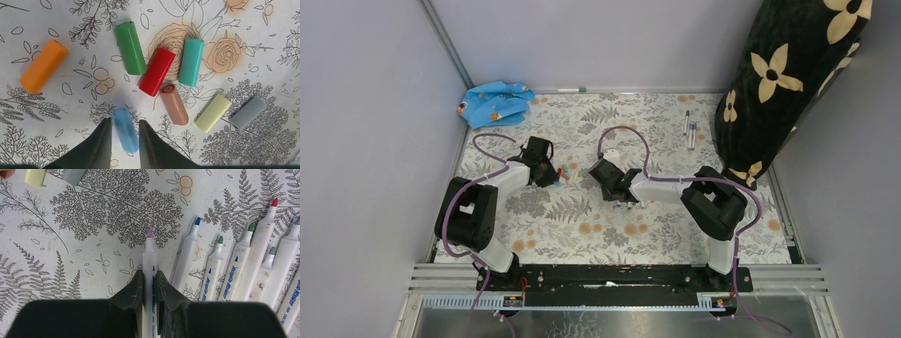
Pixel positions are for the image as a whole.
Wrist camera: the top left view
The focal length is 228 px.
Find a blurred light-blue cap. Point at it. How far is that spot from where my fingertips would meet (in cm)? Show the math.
Where the fingertips would meet: at (126, 124), depth ≈ 14.9 cm
Blurred light-blue cap: at (124, 128), depth ≈ 14.8 cm
Forward = object depth - fingertip depth = 14.8 - 14.9 = -0.1 cm
Right of the fingertips ≈ -0.1 cm
Down from the fingertips ≈ 0.3 cm
Straight-line distance = √(forward² + right² + down²) = √((-0.1)² + (-0.1)² + 0.3²) = 0.3 cm
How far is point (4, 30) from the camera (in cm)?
11.6
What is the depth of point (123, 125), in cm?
14.8
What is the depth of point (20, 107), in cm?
13.5
